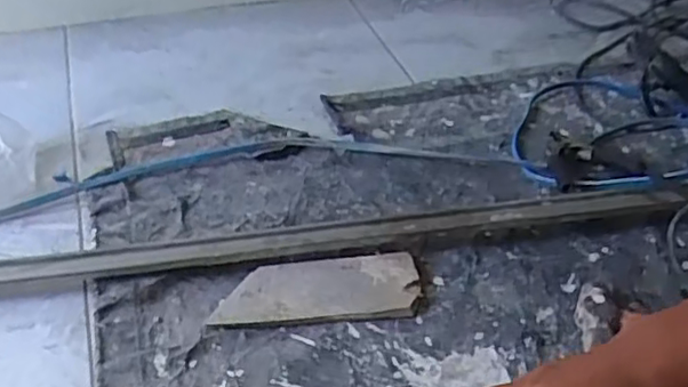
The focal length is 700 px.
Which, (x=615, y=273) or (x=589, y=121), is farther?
(x=589, y=121)

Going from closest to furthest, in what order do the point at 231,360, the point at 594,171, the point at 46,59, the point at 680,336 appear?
1. the point at 680,336
2. the point at 231,360
3. the point at 594,171
4. the point at 46,59

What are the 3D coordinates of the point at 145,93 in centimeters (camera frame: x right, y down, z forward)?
(-29.2, -14.8, 102.6)

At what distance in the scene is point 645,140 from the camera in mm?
975

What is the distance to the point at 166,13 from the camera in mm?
1243

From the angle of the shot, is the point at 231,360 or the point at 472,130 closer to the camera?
the point at 231,360

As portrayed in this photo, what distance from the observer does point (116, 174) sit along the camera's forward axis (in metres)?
0.865

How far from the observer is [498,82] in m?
1.086

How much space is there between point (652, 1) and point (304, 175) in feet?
2.537

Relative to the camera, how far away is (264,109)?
3.350 feet

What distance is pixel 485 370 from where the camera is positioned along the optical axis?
0.680m

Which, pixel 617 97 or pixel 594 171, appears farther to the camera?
pixel 617 97

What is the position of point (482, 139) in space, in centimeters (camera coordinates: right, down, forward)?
(19.0, -7.3, 97.2)

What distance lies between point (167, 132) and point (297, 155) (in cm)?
18.7

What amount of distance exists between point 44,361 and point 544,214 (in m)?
0.550

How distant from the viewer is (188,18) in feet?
4.016

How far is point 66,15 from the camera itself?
127.3 centimetres

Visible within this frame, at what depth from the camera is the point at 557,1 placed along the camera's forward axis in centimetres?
130.7

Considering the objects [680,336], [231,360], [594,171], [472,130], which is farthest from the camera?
[472,130]

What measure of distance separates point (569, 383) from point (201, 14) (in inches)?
42.11

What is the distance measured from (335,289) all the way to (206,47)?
0.613 metres

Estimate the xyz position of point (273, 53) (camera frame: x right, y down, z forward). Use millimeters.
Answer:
(-119, -236, 1183)

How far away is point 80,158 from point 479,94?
1.889ft
